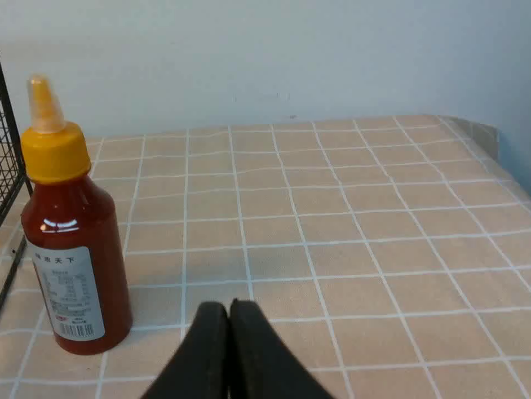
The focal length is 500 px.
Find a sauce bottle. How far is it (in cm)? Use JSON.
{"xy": [69, 223], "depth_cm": 26.2}
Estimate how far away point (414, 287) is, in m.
0.349
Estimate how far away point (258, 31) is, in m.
0.539
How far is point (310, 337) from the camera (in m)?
0.316
